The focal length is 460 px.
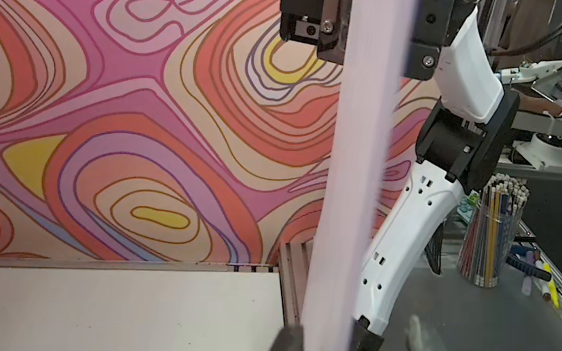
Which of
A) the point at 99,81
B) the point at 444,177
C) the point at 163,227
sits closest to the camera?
the point at 444,177

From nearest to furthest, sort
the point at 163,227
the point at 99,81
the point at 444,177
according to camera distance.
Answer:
the point at 444,177 → the point at 99,81 → the point at 163,227

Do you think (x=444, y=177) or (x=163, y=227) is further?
(x=163, y=227)

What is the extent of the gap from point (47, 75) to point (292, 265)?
0.478 m

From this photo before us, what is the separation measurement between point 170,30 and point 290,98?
0.681 ft

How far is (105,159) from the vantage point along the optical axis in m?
0.777

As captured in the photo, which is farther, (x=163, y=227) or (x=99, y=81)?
(x=163, y=227)

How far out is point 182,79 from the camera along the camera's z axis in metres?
0.720

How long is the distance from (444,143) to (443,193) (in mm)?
54

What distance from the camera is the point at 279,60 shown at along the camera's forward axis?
713 mm

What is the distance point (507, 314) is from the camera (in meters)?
0.790

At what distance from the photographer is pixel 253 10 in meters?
0.672

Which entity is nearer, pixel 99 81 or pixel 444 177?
pixel 444 177

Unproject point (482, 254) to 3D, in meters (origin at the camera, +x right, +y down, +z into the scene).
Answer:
(0.371, 0.133, 0.819)

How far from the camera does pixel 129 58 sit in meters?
0.698

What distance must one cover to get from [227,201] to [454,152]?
17.26 inches

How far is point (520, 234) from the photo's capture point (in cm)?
100.1

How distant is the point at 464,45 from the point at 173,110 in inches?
18.67

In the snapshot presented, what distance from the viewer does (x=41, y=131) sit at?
748mm

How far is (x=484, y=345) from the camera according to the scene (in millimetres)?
730

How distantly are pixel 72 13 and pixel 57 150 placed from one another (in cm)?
20.5

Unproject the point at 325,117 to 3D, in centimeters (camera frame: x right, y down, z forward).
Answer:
(7.9, -9.5, 76.8)

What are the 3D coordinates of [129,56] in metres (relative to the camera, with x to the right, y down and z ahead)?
(-0.219, -0.169, 0.697)
